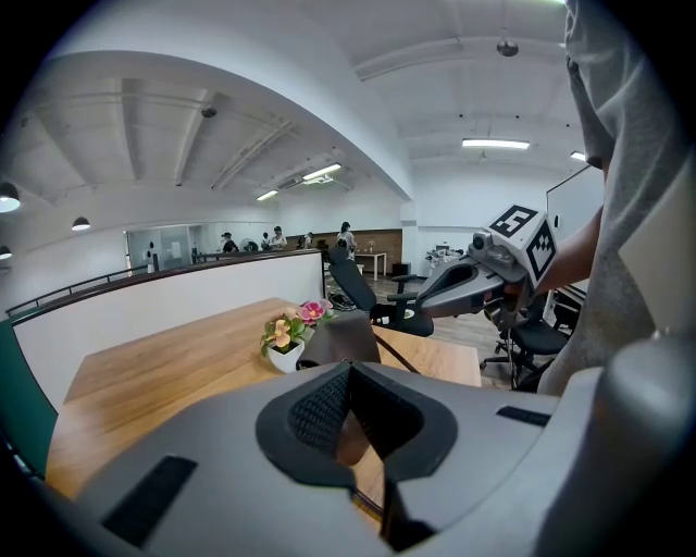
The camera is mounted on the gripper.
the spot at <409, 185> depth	345.1 cm
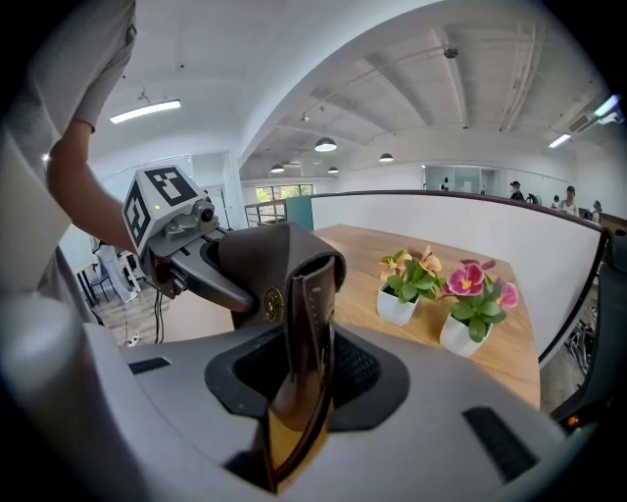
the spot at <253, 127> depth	207.4 cm
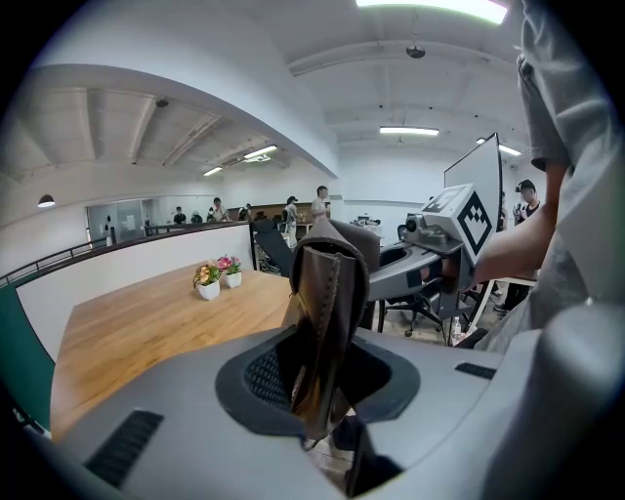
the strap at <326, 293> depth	7.6 cm
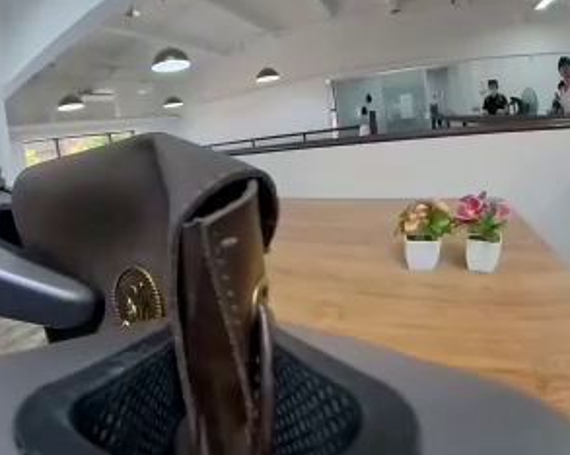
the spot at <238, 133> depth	627.4 cm
